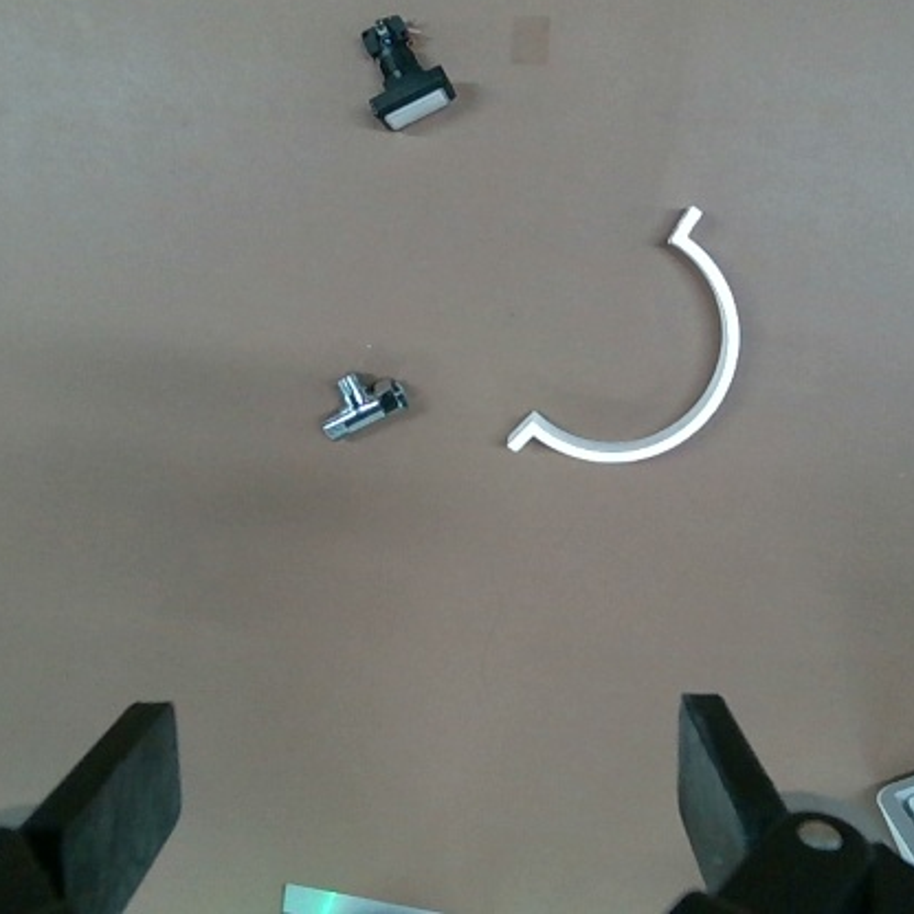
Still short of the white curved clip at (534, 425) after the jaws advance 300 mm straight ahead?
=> Yes.
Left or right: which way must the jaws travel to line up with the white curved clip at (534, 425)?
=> Right, as far as I can tell.
